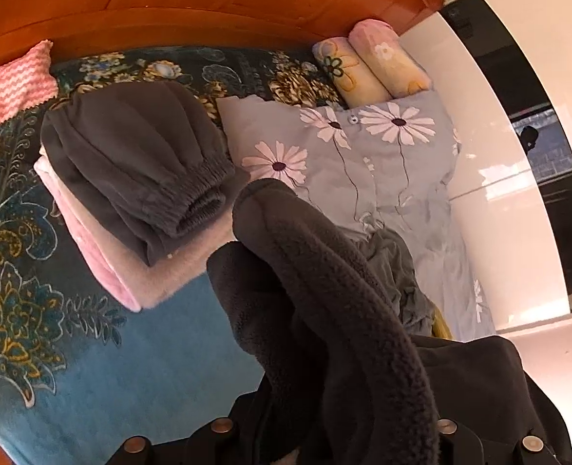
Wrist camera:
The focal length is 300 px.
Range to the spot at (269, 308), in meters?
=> 0.094 meters
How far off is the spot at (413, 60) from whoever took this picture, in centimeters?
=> 92.3 centimeters
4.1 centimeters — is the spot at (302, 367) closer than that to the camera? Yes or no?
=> no
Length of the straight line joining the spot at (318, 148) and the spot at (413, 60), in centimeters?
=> 62.0 centimeters
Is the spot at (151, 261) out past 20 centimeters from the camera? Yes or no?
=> yes
